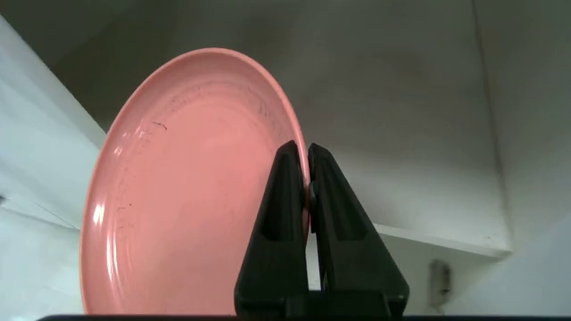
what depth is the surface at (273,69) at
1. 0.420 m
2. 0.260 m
1

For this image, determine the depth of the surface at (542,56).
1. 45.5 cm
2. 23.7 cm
2

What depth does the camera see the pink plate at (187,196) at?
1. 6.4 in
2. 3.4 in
1

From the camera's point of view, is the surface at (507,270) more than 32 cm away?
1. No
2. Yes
1

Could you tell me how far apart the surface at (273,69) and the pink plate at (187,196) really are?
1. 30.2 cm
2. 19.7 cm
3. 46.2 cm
1

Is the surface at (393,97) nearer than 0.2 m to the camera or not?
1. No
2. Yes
1

